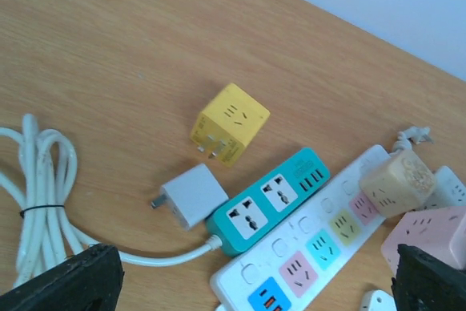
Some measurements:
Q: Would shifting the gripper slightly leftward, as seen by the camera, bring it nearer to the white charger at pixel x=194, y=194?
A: Yes
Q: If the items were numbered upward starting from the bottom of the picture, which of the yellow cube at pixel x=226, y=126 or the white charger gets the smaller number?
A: The white charger
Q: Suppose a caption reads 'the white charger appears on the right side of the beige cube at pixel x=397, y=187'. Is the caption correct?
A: No
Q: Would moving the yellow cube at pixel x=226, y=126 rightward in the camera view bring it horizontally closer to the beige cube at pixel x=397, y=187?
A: Yes
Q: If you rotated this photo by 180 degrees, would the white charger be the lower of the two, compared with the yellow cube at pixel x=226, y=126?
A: No
